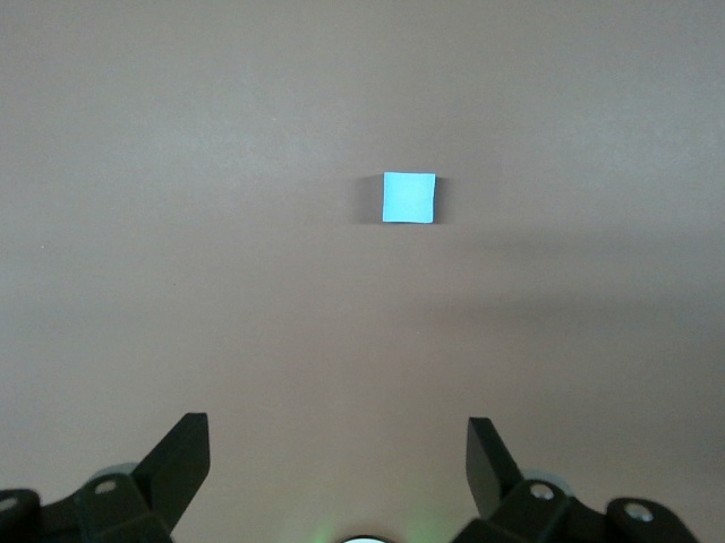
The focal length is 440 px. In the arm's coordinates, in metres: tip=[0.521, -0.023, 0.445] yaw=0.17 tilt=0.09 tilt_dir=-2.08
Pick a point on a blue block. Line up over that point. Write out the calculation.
Blue block: pixel (409, 192)
Spot straight below the gripper: (377, 270)
Error right in the image ≈ 0.043 m
Error up in the image ≈ 0.102 m
Image right, in the arm's axes = (cos(yaw), sin(yaw)) = (cos(0.17), sin(0.17)) = (0.986, 0.169)
Image up, in the arm's axes = (-sin(yaw), cos(yaw)) = (-0.169, 0.986)
Move = error right · image right + error up · image up = 0.043 · (0.986, 0.169) + 0.102 · (-0.169, 0.986) = (0.025, 0.108) m
Target = tip + move = (0.521, -0.023) + (0.025, 0.108) = (0.546, 0.085) m
Length of the move = √(0.025² + 0.108²) = 0.111 m
Lined up before the move (within 0.02 m)? 0.111 ≥ 0.02, so no
